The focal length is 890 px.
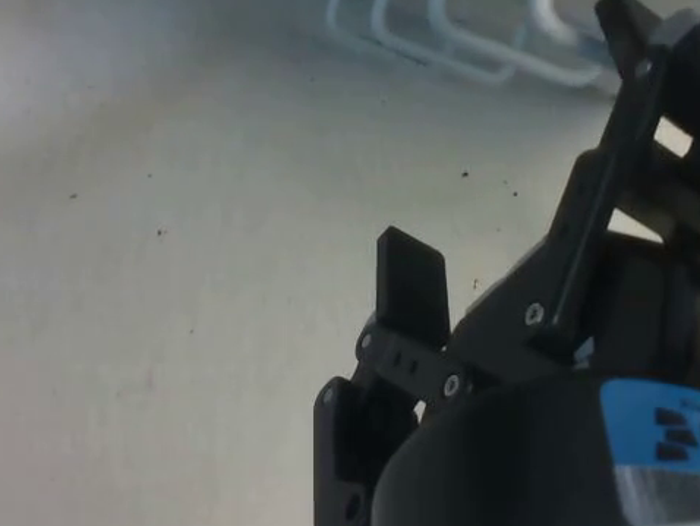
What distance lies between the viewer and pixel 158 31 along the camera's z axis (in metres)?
0.472

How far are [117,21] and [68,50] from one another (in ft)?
0.096

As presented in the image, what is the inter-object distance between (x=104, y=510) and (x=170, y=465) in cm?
4.4

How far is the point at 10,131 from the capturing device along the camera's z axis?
0.467 meters

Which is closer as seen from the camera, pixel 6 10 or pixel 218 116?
pixel 6 10

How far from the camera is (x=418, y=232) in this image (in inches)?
20.84

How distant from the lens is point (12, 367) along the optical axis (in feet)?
1.622

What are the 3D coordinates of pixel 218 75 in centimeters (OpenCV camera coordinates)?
(-7.0, -10.1, 48.4)

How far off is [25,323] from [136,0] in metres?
0.181

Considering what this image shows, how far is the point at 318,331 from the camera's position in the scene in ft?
1.741

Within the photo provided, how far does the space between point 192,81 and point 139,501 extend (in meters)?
0.244

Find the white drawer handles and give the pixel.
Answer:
(450, 32)

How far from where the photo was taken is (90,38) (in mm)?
466

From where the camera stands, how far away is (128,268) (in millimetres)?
497

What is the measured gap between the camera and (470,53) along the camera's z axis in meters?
0.506

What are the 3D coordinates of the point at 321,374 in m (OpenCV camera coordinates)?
(-0.017, 0.067, 0.538)

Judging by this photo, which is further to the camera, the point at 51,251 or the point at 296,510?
the point at 296,510

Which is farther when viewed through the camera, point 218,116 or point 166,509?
point 166,509
